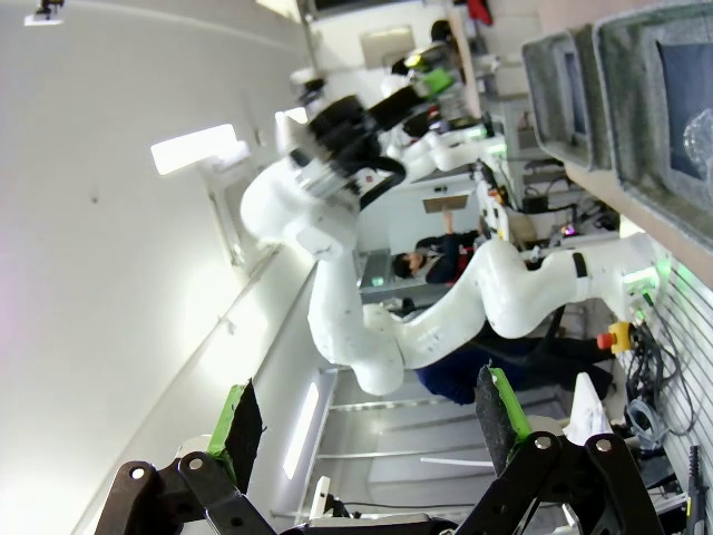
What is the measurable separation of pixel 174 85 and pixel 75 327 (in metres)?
1.733

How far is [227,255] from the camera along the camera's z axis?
2.768 m

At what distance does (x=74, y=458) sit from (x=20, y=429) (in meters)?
0.299

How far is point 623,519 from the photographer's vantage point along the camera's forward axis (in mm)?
70

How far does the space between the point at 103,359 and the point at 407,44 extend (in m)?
5.537

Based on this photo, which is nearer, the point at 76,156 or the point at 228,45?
the point at 76,156

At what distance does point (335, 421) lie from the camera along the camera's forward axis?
12.801 feet

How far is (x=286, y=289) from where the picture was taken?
359.9 cm

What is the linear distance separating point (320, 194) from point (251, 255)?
2.644m

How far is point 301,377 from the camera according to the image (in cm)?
359.7

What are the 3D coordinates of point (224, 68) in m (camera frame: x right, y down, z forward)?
(-1.093, -1.775, 3.000)

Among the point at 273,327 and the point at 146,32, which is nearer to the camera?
the point at 146,32

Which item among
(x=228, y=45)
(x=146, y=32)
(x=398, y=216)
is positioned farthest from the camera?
(x=398, y=216)

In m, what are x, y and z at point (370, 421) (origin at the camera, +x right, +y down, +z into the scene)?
(0.164, 1.421, 3.868)

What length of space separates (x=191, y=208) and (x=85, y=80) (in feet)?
3.526

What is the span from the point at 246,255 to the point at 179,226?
0.751m

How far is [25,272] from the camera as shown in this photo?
123.6 centimetres

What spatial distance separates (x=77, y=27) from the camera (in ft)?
4.801

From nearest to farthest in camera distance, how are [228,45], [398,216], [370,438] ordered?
1. [228,45]
2. [370,438]
3. [398,216]

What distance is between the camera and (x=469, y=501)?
3025mm

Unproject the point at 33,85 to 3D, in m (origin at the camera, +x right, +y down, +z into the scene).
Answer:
(-1.438, -0.869, 1.256)

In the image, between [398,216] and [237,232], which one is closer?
[237,232]

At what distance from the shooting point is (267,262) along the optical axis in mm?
3330
